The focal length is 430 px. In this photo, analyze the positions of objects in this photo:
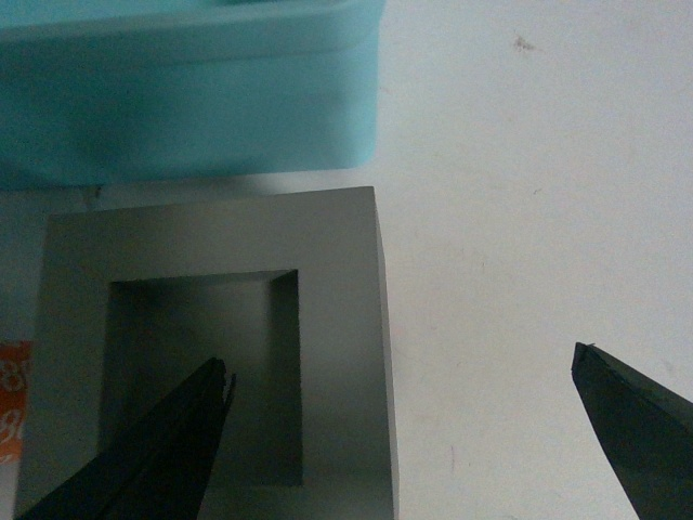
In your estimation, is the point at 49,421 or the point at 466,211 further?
the point at 466,211

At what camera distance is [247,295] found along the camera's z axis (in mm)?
117

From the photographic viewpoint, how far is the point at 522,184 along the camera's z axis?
19.2 centimetres

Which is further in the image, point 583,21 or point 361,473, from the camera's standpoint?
point 583,21

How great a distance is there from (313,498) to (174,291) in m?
0.065

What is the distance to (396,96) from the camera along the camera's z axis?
0.682 feet

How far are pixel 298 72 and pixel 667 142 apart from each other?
6.71 inches

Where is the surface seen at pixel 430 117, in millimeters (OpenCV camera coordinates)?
(39, -70, 204)

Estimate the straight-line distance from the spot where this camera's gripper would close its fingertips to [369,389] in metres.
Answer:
0.007

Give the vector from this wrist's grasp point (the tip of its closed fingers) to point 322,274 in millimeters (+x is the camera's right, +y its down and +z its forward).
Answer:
(-14, -20, 8)

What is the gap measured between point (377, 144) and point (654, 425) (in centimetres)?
15.8

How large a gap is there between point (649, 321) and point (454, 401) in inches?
3.40

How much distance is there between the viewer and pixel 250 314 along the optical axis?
116 mm

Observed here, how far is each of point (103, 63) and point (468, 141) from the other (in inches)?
5.81

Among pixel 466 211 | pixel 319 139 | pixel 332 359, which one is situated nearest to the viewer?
pixel 332 359

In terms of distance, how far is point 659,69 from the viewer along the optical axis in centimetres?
19.7

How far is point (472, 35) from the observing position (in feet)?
0.692

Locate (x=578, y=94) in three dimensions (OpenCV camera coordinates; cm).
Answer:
(10.8, -7.9, 19.9)

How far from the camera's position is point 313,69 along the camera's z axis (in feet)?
0.393

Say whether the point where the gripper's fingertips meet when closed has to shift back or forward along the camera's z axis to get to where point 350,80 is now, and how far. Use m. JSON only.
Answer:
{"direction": "forward", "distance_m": 0.022}

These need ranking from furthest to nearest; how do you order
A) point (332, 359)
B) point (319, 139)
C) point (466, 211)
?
point (466, 211) → point (319, 139) → point (332, 359)

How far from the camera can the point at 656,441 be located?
7.7 centimetres

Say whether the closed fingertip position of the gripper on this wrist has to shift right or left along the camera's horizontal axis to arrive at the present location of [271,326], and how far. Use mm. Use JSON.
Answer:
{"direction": "left", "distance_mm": 28}

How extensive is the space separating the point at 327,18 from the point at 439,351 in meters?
0.131

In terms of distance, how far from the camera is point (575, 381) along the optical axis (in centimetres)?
10.2

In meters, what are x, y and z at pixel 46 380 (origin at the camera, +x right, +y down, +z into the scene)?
(-0.076, 0.029, 0.107)

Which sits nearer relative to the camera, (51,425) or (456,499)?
(51,425)
